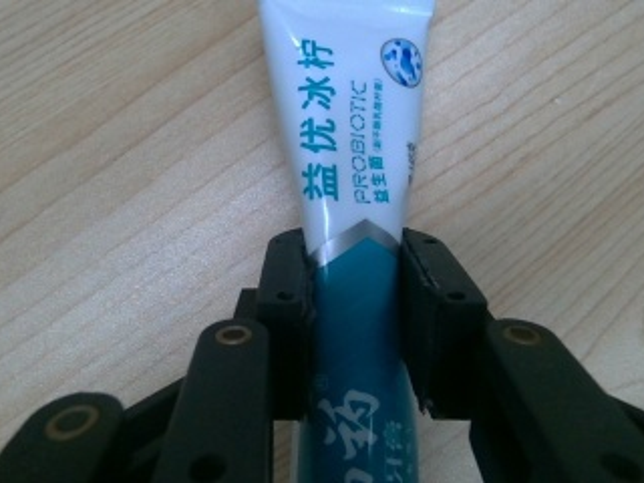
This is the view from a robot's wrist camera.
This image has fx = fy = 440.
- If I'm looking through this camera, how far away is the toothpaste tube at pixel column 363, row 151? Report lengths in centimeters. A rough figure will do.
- 9cm
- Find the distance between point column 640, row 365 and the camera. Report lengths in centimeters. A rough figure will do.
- 12cm
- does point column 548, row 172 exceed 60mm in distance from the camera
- yes
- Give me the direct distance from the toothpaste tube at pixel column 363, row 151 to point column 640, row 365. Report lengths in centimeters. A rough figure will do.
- 10cm
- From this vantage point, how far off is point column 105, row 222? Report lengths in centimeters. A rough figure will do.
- 12cm
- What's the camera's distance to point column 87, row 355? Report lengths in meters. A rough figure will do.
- 0.11m
